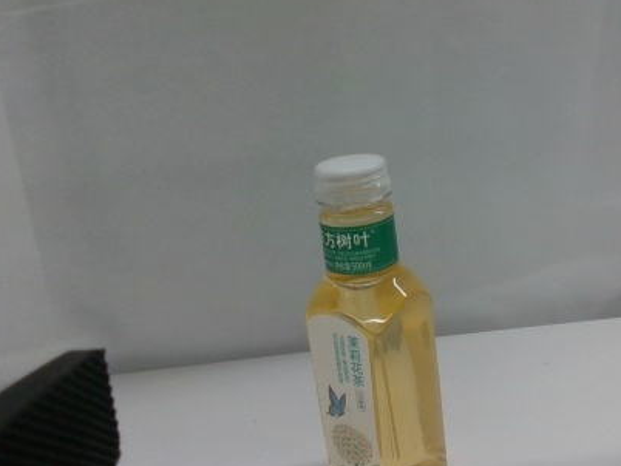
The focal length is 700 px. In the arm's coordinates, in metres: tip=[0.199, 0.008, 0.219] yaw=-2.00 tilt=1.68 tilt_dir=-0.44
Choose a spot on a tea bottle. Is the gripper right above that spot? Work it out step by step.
Tea bottle: pixel (368, 377)
Where the gripper would land: below the picture
Offset right in the picture ≈ -0.024 m
Offset up in the picture ≈ 0.222 m
Picture right, in the arm's axes = (cos(yaw), sin(yaw)) = (cos(-2.00), sin(-2.00)) = (-0.416, -0.909)
Picture up, in the arm's axes = (-sin(yaw), cos(yaw)) = (0.909, -0.416)
Move = offset right × picture right + offset up × picture up = -0.024 × (-0.416, -0.909) + 0.222 × (0.909, -0.416) = (0.212, -0.071) m
New position = tip + move = (0.199, 0.008) + (0.212, -0.071) = (0.411, -0.063) m
Distance to move = √(0.212² + (-0.071)²) = 0.224 m
Lined up (within 0.02 m)? 0.224 ≥ 0.02, so no
